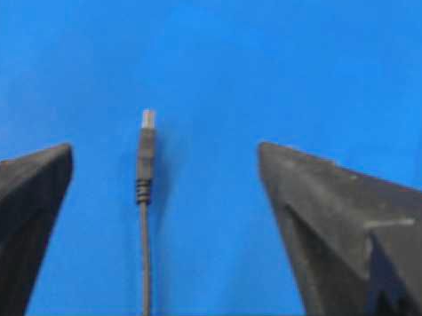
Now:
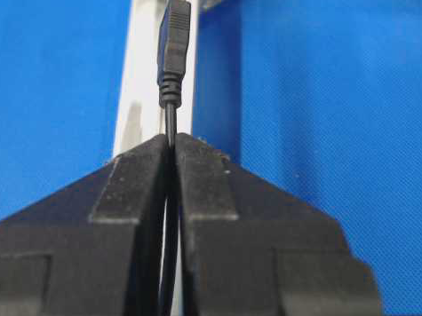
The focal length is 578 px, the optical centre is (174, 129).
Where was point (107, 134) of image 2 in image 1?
hidden
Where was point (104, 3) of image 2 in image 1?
[407, 129]
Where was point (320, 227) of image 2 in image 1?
on the gripper
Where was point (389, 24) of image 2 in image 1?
out of view
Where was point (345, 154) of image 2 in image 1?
out of view
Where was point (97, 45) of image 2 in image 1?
[399, 167]
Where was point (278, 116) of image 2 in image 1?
out of view
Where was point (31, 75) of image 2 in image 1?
hidden
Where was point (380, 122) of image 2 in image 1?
out of view
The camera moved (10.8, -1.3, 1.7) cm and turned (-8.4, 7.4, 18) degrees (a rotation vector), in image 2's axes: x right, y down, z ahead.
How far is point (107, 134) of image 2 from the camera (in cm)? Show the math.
Same point in image 1: hidden, so can't triangulate
Estimated depth ~ 26.1 cm
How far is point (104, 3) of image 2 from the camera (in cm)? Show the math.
Same point in image 1: (407, 129)
Lens distortion: small
Corrected for the turn = (407, 129) rotated by (8.4, -7.4, -18) degrees = (305, -13)
Parallax in x = 305 - 104 = 201 px
Pixels from centre = 305 - 174 = 131 px
Depth = (focal length * move right - pixels from centre * move ahead) / parallax = (578 * 10.8 - 131 * 1.7) / 201 = (6242.4 - 222.7) / 201 = 6019.7 / 201 = 29.9 cm
